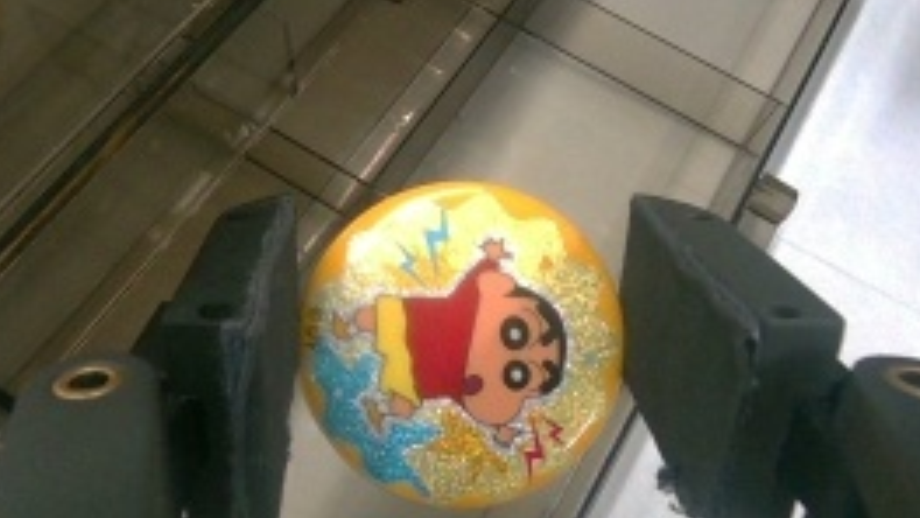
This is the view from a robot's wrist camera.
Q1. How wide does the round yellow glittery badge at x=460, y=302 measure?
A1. about 39 mm

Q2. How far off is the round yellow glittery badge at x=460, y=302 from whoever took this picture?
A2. about 90 mm

